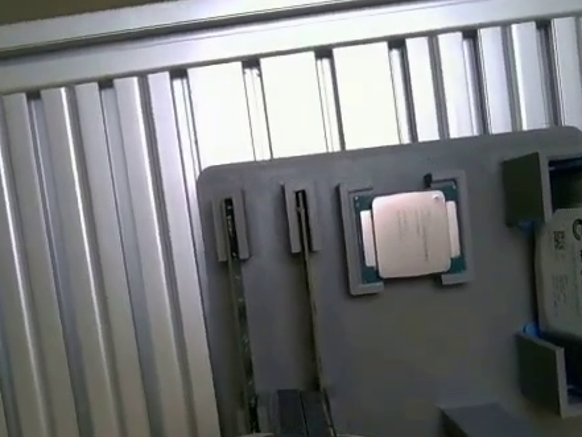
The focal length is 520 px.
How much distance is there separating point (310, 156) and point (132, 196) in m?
0.101

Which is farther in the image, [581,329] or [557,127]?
[557,127]

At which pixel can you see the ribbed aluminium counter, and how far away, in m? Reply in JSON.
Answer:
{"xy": [34, 329], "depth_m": 0.280}

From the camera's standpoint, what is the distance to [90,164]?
0.285m

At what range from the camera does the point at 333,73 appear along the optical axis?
0.294 meters

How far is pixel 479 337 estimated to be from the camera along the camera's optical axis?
283mm

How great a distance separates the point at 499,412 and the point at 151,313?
0.193 meters

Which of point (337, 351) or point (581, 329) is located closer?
point (581, 329)

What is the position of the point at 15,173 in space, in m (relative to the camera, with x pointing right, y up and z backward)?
(-0.155, 0.025, -0.283)

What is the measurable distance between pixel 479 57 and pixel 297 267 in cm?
15.2

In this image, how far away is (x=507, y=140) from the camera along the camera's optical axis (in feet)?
0.947

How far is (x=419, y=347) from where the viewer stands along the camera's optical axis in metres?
0.281

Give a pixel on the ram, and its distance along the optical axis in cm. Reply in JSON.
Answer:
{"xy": [309, 304], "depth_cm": 27.8}

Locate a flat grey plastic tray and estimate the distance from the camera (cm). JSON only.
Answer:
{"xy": [389, 357], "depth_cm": 27.9}

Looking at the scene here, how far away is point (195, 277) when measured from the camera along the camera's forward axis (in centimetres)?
28.5

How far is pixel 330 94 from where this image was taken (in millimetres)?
293

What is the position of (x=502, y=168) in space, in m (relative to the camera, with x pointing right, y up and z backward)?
(0.112, 0.026, -0.287)

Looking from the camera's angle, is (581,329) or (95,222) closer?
(581,329)

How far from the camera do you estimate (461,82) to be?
0.296 m

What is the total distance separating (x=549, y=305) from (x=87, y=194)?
0.827 ft
